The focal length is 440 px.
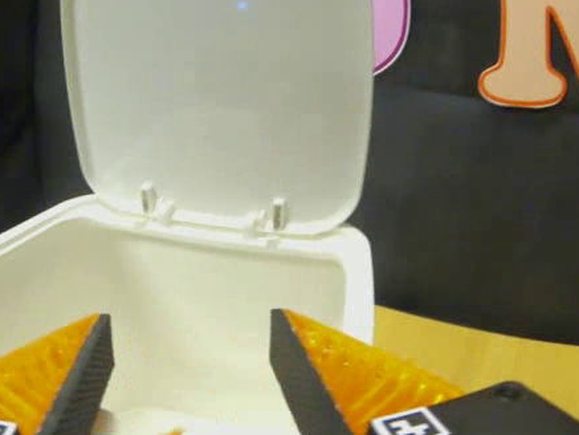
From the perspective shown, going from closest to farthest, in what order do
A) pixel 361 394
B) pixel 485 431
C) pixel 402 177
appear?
pixel 485 431, pixel 361 394, pixel 402 177

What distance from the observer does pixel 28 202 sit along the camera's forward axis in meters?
0.78

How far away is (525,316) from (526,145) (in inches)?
10.54

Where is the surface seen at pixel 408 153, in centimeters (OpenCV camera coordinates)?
(16.1, -9.2, 56.3)

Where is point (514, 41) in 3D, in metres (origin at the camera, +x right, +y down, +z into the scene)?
(0.288, -0.221, 0.442)

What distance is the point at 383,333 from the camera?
1.796 ft

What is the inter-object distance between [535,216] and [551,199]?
1.29 inches

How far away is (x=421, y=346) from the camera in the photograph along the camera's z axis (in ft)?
1.71

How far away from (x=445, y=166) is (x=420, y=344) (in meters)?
0.26

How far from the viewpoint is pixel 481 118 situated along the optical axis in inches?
19.74

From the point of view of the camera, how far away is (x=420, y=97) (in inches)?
20.80

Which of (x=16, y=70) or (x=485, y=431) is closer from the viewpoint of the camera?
(x=485, y=431)

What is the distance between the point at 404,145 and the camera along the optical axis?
562 mm

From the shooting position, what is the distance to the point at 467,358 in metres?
0.49

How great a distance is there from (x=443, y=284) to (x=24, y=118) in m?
0.82

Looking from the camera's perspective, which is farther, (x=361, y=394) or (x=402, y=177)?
(x=402, y=177)

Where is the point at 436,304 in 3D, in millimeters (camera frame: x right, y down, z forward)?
(225, 149, 622)

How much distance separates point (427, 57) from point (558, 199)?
0.27m

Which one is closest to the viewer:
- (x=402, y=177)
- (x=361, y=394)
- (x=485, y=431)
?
(x=485, y=431)

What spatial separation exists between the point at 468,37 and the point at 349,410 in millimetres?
522

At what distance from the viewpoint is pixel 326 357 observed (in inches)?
4.60

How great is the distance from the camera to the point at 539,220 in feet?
1.66
